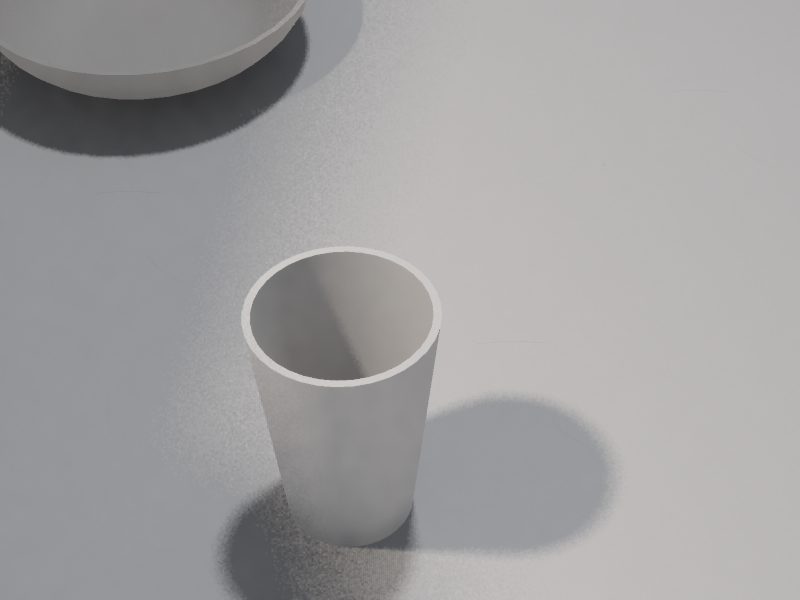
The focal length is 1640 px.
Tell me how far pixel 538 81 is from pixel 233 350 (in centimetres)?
24.2

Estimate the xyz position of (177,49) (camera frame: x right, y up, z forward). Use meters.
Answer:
(-0.118, 0.133, 0.874)

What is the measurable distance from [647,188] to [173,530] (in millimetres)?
293

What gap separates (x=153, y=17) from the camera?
89.5cm

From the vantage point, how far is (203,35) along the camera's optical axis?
88.3 centimetres

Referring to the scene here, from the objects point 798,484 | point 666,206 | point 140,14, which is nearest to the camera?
point 798,484

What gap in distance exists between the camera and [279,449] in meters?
0.612

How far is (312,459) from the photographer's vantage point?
0.599 metres

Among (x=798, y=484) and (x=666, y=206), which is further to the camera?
(x=666, y=206)

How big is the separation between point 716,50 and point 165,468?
39.0cm

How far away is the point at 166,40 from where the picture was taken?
88.0 cm

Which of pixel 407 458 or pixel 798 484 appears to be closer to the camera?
pixel 407 458

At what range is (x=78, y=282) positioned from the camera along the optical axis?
0.751m

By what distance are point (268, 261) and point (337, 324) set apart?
0.135 metres

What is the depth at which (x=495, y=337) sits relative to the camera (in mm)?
722

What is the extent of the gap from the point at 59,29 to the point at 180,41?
0.067 metres

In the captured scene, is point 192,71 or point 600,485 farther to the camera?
point 192,71

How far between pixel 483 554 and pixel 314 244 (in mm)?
194

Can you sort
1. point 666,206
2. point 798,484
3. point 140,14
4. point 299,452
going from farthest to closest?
1. point 140,14
2. point 666,206
3. point 798,484
4. point 299,452

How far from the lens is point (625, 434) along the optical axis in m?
0.681

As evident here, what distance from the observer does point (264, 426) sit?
686 mm

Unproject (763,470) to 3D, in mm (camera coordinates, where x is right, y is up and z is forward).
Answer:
(147, -69, 666)

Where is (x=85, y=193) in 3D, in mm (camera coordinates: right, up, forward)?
(-152, 52, 796)
